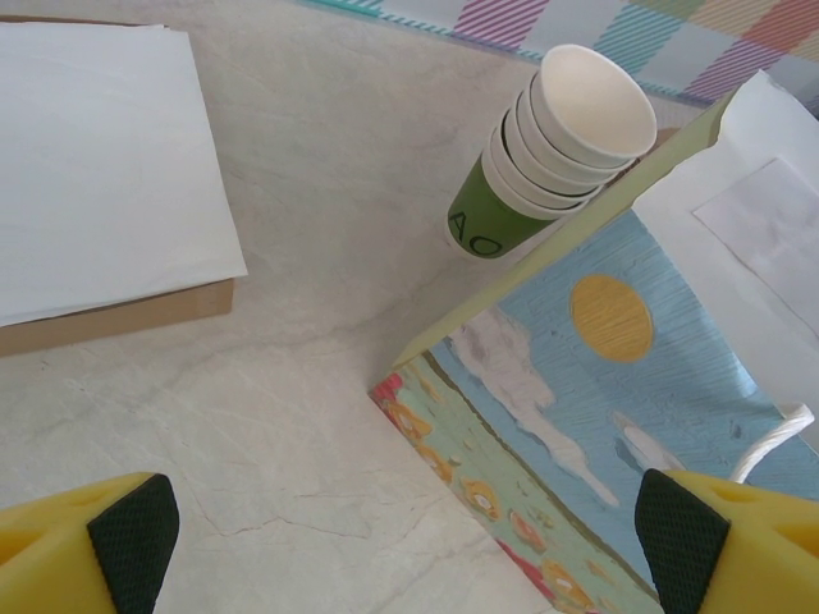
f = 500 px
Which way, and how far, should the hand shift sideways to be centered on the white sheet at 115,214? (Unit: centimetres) left: 17.0cm
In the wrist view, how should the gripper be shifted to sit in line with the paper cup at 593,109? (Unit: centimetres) right: 12.8cm, up: 4.6cm
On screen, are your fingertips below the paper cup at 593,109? yep
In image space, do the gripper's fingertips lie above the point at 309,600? yep
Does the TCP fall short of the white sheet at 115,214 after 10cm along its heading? yep
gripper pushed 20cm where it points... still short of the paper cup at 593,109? yep
